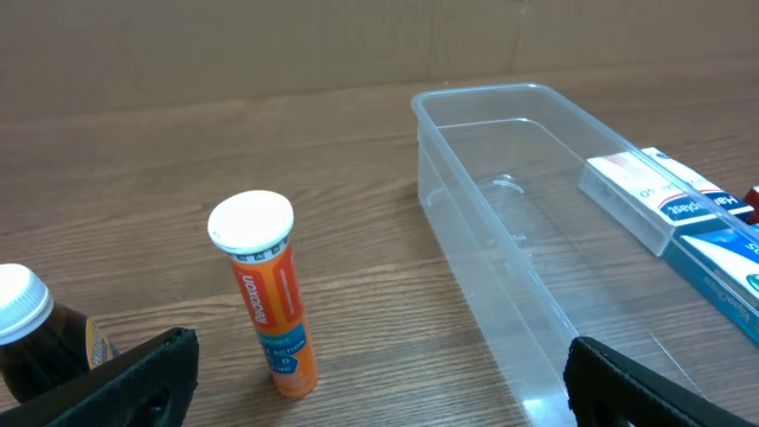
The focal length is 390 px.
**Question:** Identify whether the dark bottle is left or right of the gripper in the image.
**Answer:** Left, no doubt.

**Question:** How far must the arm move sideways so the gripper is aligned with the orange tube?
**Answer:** Close to 48 millimetres left.

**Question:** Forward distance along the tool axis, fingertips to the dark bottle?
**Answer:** Close to 52 millimetres.

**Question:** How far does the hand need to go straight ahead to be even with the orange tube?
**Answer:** 63 millimetres forward.

